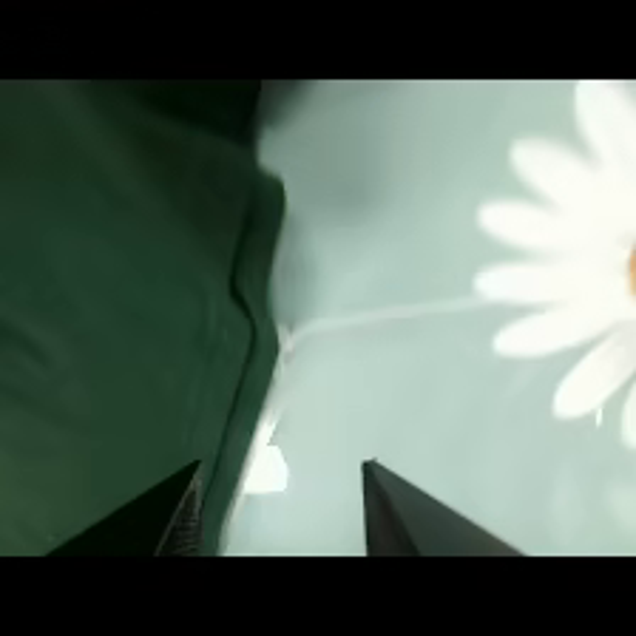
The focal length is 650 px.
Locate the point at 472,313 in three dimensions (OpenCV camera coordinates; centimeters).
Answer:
(6.5, -1.3, 21.4)

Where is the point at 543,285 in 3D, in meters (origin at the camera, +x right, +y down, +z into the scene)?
(0.083, -0.021, 0.202)

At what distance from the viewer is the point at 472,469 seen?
0.793 feet

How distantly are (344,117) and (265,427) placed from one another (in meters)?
0.13

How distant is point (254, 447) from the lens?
0.903 ft

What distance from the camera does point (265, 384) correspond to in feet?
0.84

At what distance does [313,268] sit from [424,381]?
0.186ft

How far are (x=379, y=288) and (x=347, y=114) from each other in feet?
0.19

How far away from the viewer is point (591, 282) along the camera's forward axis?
195mm

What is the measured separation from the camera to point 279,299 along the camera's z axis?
238 mm

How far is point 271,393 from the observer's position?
259mm

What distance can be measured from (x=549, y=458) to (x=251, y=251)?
0.416 ft

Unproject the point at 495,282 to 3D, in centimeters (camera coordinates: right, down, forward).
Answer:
(6.9, -2.2, 20.6)

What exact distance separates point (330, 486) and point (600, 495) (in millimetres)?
100

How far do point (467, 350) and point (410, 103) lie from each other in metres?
0.08

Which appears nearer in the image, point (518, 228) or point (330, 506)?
point (518, 228)

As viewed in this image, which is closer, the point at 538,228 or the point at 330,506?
the point at 538,228

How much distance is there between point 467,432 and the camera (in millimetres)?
236

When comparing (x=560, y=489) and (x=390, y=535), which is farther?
(x=560, y=489)

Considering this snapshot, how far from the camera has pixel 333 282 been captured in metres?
0.23

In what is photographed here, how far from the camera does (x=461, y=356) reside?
224 millimetres
